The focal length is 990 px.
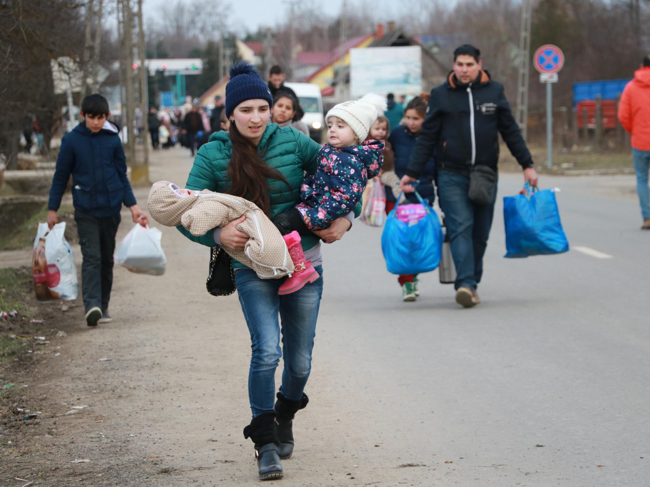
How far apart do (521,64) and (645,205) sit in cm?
2204

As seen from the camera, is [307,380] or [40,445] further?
[307,380]

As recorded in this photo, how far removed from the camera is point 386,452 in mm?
4628

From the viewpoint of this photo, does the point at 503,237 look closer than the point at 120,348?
No

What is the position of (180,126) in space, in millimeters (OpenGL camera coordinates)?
(-6045, 4913, -41472)

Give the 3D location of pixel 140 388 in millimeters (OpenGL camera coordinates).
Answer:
(-1123, -880, -6012)

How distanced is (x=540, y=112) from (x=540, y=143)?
1.71 meters

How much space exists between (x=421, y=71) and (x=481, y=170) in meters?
60.8

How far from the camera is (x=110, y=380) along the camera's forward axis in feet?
20.4

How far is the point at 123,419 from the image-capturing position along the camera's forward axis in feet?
17.4

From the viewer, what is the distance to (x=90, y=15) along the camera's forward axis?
19.8m

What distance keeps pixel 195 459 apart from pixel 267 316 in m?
0.87

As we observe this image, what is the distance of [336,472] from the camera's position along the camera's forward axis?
14.2 feet

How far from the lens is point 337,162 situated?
4270mm

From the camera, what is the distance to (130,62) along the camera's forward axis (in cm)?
2199

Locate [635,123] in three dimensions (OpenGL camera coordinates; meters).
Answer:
(3.96, 1.53, -12.70)

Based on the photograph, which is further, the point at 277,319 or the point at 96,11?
the point at 96,11

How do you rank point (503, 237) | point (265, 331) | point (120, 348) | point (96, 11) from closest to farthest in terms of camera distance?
point (265, 331)
point (120, 348)
point (503, 237)
point (96, 11)

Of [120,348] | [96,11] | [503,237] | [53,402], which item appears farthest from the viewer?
[96,11]

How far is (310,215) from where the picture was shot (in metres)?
4.23

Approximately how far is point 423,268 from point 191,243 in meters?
6.29

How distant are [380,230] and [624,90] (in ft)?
12.8

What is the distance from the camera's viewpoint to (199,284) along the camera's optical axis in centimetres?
1014
